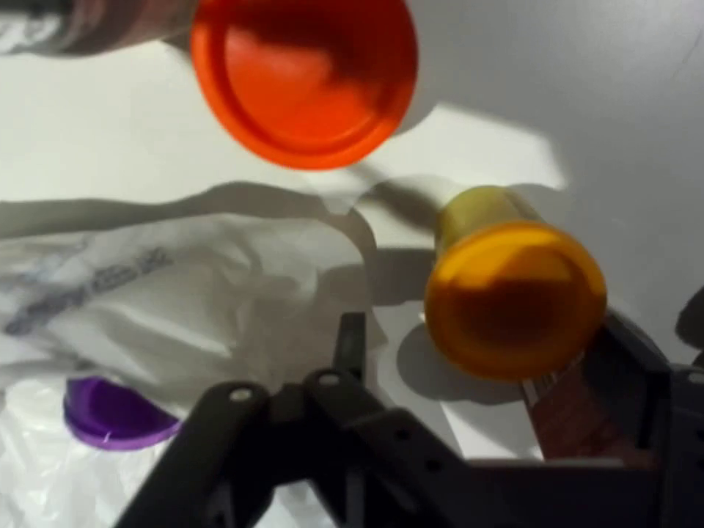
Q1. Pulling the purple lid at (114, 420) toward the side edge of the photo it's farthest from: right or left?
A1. right

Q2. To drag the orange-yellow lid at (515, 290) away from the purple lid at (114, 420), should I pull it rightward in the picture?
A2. yes

